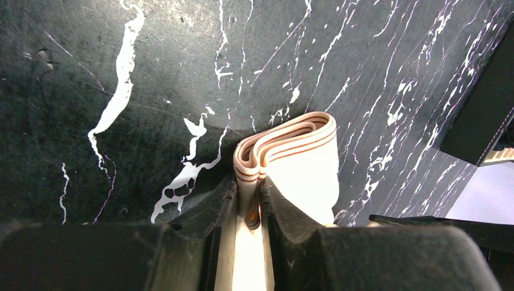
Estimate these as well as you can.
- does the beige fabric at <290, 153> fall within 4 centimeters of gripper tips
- yes
